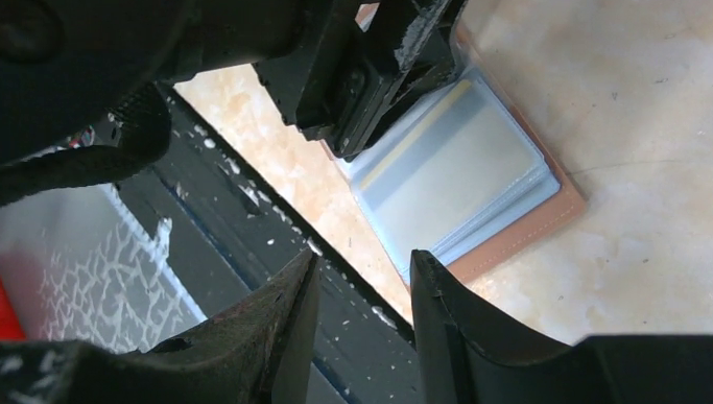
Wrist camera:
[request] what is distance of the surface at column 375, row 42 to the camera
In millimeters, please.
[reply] 146mm
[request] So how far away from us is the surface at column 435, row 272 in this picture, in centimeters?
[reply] 11.5cm
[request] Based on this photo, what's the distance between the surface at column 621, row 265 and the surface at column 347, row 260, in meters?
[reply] 0.151m
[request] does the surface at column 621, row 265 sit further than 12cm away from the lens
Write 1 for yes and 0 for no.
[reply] 1
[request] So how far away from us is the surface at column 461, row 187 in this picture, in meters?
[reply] 0.222m
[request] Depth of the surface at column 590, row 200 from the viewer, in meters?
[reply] 0.196m
